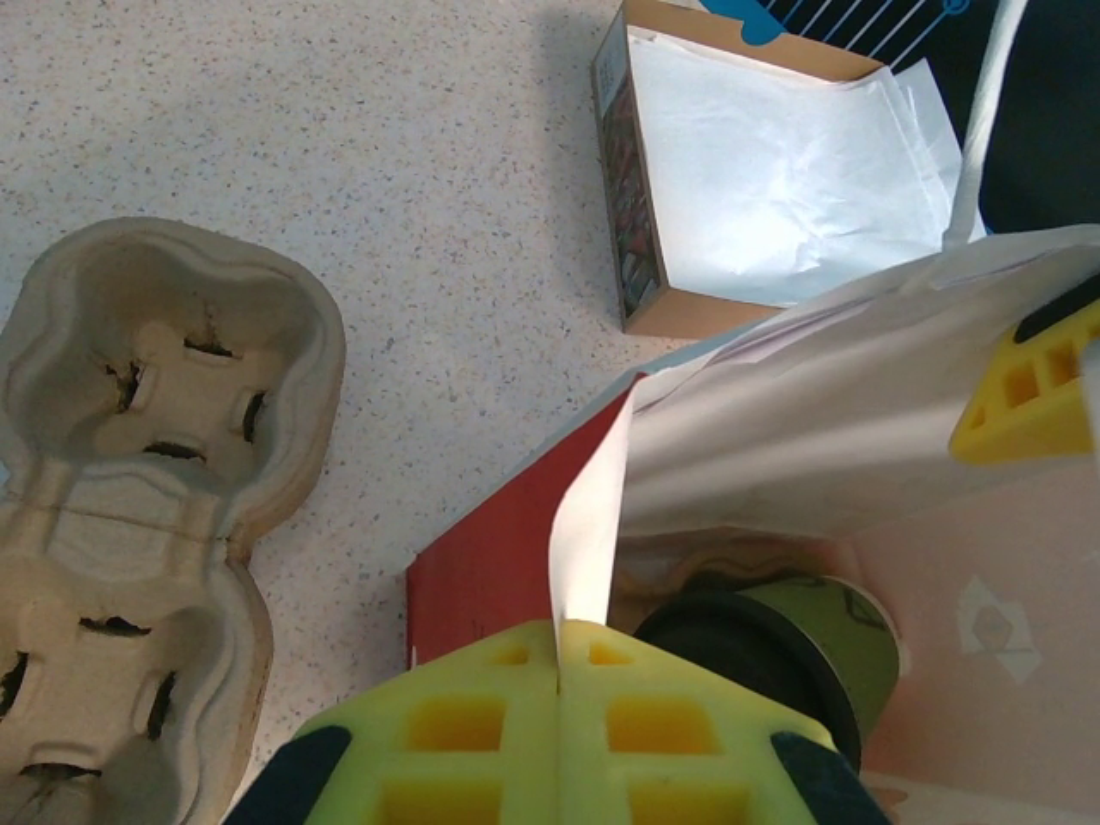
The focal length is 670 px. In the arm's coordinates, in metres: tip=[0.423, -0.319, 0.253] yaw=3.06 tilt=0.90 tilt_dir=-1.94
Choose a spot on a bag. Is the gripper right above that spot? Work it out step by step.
Bag: at (796, 430)
Going straight down, the gripper lands at: (385, 670)
Offset right in the picture ≈ 0.108 m
Offset up in the picture ≈ 0.073 m
Picture right, in the arm's axes = (cos(yaw), sin(yaw)) = (cos(3.06), sin(3.06)) = (-0.997, 0.082)
Picture up, in the arm's axes = (-sin(yaw), cos(yaw)) = (-0.082, -0.997)
Move = offset right · picture right + offset up · picture up = 0.108 · (-0.997, 0.082) + 0.073 · (-0.082, -0.997) = (-0.114, -0.064) m
Goal = tip + move = (0.423, -0.319) + (-0.114, -0.064) = (0.309, -0.383) m
Length of the move = √((-0.114)² + (-0.064)²) = 0.131 m
Lined up (within 0.02 m)? 0.131 ≥ 0.02, so no
